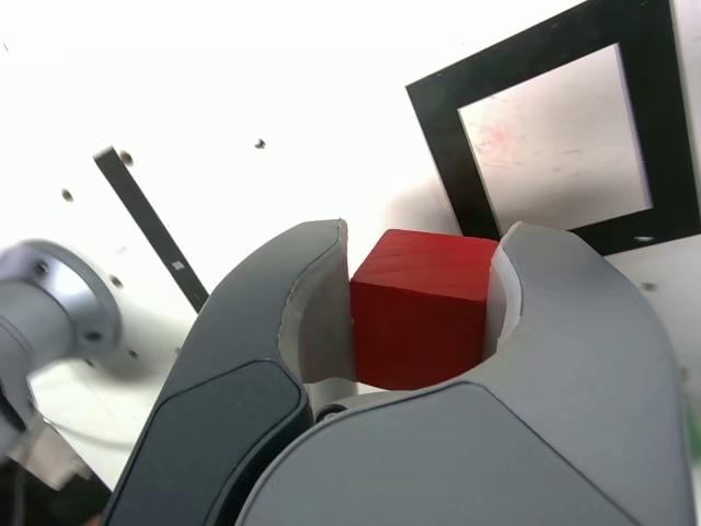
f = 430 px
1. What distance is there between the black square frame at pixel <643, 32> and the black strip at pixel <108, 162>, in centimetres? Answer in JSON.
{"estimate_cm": 27.5}
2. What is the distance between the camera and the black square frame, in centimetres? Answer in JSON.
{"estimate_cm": 15.6}
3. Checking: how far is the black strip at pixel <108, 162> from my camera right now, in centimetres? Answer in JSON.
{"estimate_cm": 25.8}
